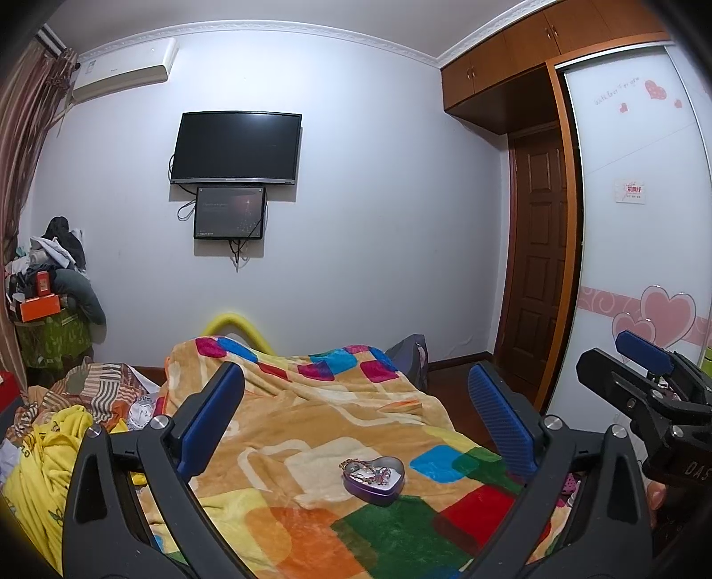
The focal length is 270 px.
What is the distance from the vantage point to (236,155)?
126.2 cm

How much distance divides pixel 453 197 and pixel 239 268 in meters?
1.54

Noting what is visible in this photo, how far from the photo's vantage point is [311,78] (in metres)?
1.37

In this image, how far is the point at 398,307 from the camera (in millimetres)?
1836

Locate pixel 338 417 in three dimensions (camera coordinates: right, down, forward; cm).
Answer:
(-3.9, 27.8, 53.9)

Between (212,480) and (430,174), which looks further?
(430,174)

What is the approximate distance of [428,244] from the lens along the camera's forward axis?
183.9 centimetres

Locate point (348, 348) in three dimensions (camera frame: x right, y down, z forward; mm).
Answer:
(-32, 229, 1012)

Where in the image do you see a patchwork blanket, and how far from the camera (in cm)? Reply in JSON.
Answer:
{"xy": [312, 414], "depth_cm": 53.0}

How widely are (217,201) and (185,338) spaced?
0.82 m

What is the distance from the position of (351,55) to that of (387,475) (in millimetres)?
2192

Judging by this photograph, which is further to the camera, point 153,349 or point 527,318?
point 527,318

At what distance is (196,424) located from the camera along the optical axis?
7.1 centimetres

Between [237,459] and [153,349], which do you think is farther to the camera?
[153,349]

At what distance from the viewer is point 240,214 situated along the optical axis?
4.371ft

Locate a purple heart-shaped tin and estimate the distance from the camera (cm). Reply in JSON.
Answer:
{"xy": [373, 475], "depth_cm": 38.0}

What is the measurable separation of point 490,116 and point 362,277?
62.71 inches

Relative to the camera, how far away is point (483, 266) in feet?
6.77

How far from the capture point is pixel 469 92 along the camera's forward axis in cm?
141.5
